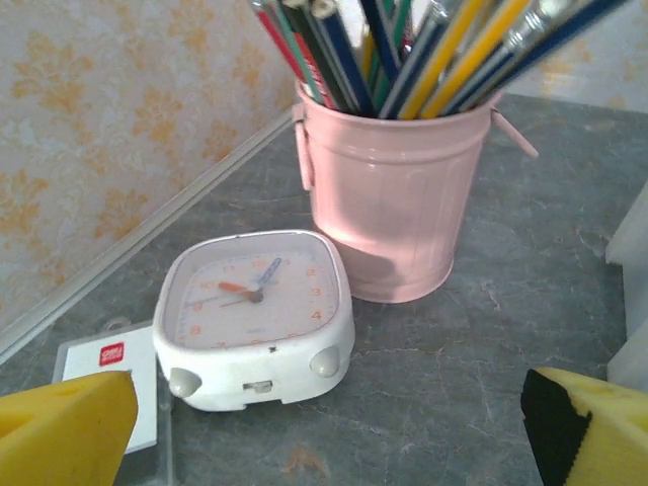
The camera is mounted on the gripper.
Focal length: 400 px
<question>What is the position of the clock in millimetres, measured from the camera along the axes x forward, y left, z up?</question>
<answer>(180, 30, -34)</answer>
<question>Suppose the camera sits at the origin with axes x forward, y left, z up. Where, in millimetres, is the pink cup?</question>
<answer>(185, -33, 19)</answer>
